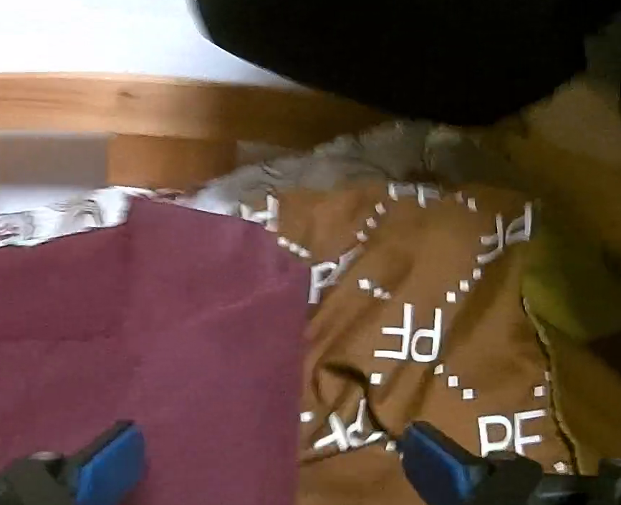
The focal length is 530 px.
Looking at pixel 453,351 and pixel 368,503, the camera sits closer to pixel 368,503.
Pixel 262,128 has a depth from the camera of forty-nine centimetres.
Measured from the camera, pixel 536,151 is forty-five centimetres away.
